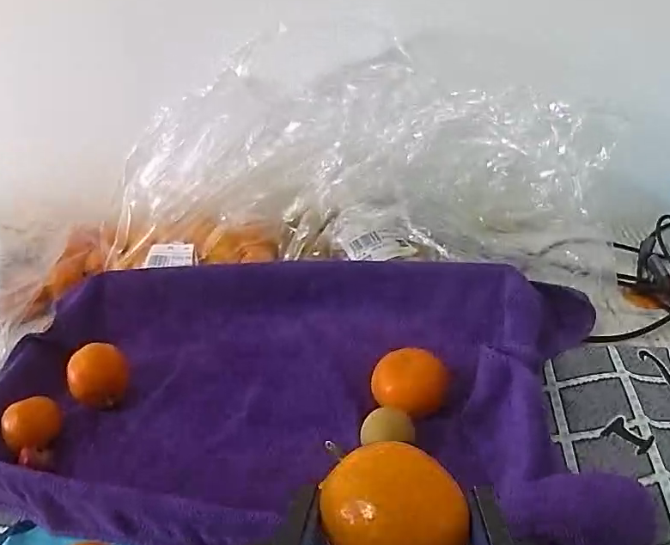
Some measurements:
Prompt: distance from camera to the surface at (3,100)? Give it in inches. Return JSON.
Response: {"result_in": 19.6}

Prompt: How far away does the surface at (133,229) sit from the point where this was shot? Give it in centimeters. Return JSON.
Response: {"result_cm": 46.7}

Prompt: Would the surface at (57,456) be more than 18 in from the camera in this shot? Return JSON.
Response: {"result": false}

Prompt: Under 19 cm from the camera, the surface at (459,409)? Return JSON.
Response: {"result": false}

